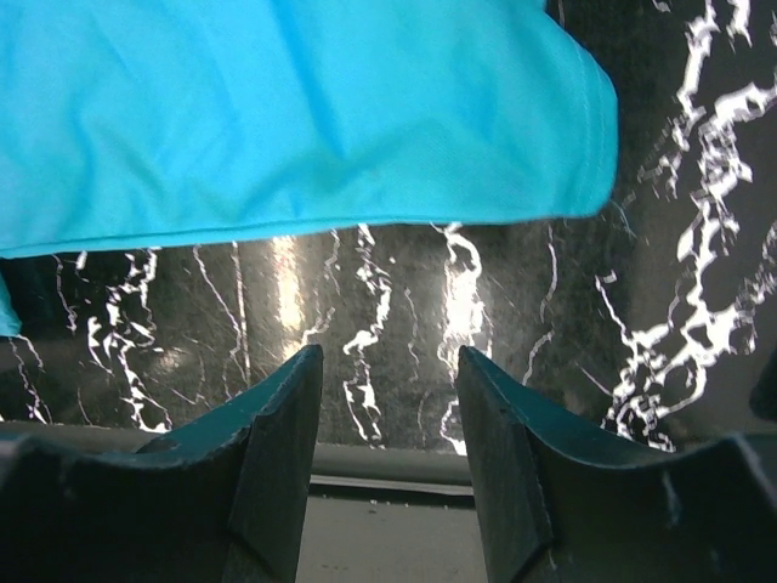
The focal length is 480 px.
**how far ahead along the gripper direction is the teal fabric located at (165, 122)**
152 millimeters along the approach axis.

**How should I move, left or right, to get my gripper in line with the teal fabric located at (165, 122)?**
Easy: left.

